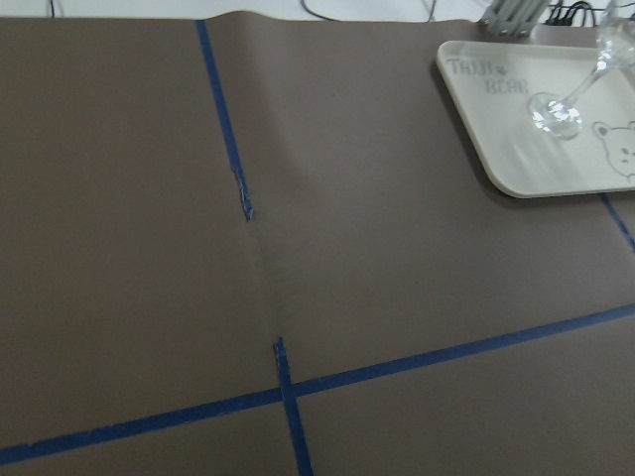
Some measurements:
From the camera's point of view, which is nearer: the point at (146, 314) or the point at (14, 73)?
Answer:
Going with the point at (146, 314).
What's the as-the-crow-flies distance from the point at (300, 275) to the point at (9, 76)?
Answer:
Around 12.1 inches, point to point.
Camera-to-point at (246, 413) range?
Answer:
That's 12.9 inches.
